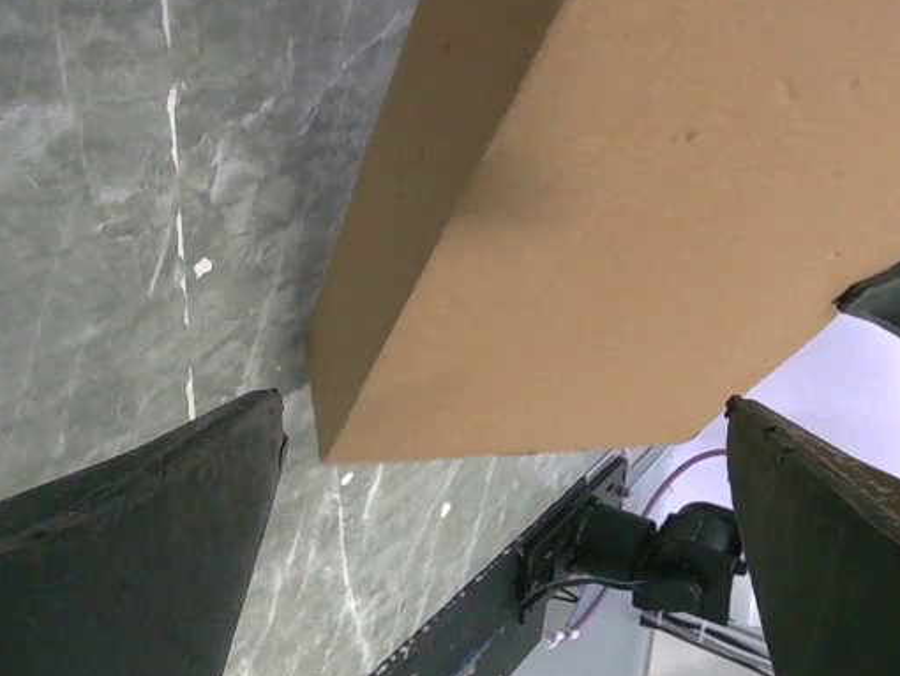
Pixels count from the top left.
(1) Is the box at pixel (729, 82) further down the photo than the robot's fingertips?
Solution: no
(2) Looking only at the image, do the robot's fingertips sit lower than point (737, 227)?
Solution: yes
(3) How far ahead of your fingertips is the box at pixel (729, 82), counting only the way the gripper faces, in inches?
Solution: 2.6 in
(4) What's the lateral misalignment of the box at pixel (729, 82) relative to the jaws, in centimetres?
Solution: right by 4.9 cm
